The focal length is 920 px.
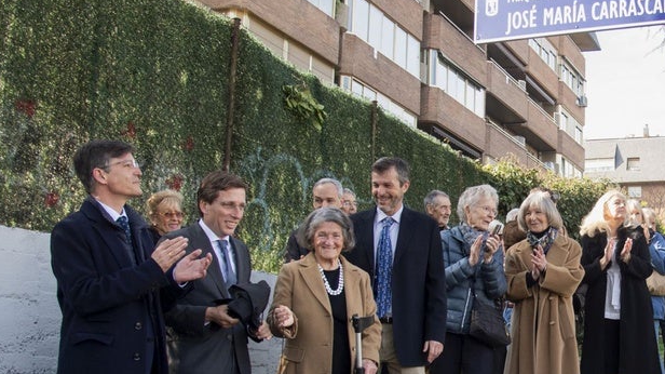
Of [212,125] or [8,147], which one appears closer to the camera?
[8,147]

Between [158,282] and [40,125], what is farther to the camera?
[40,125]

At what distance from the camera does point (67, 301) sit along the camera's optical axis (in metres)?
4.55

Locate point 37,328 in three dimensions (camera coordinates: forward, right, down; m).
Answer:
(6.38, -2.03, 0.97)

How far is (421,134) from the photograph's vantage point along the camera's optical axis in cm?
1538

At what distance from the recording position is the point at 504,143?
3902 cm

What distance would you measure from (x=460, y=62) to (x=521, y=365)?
2737 centimetres

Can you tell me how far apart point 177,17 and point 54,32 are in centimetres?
198

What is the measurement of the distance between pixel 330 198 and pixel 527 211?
1.66 m

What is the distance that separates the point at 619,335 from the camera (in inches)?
307

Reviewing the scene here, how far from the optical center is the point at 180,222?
723cm

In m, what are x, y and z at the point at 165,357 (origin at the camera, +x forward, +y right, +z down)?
(4.86, -0.88, 0.89)

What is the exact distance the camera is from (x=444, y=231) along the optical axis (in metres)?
7.41

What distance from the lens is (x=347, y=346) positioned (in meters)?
5.85

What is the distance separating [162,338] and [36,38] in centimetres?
302

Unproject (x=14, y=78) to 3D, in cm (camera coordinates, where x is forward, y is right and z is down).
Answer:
(661, -225, -77)

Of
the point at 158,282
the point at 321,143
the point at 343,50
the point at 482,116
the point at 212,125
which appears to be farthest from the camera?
the point at 482,116

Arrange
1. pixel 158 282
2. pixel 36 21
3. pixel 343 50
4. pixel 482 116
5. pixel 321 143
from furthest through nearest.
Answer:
pixel 482 116 > pixel 343 50 > pixel 321 143 > pixel 36 21 > pixel 158 282

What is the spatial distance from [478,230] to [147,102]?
125 inches

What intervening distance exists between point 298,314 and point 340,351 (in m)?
0.36

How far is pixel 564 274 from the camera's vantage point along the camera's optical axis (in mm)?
7234

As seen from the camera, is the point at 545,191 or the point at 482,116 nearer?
the point at 545,191

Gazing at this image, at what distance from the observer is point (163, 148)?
332 inches
